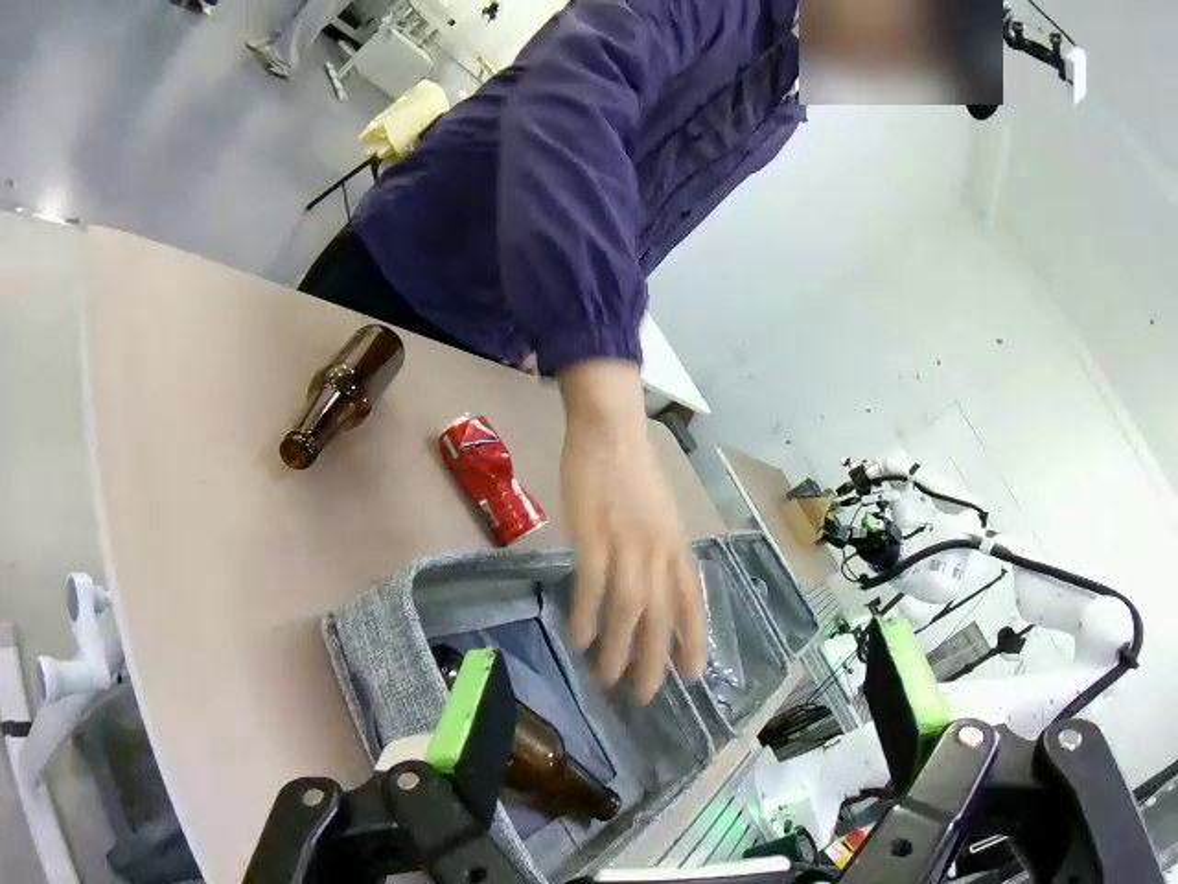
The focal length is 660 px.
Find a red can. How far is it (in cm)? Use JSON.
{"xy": [492, 479], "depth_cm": 60.9}
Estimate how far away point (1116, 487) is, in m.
3.031
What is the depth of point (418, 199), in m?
0.753
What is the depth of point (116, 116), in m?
1.622
